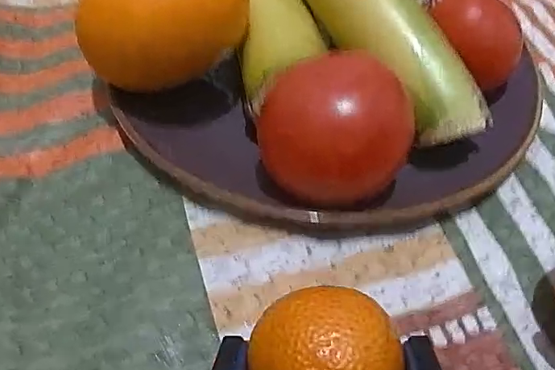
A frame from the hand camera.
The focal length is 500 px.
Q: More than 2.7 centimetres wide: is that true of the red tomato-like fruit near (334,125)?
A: Yes
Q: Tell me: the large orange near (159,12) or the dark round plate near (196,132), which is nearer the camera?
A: large orange
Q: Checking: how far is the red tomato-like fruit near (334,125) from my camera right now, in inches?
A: 5.5
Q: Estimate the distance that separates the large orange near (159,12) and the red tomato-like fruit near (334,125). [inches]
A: 2.8
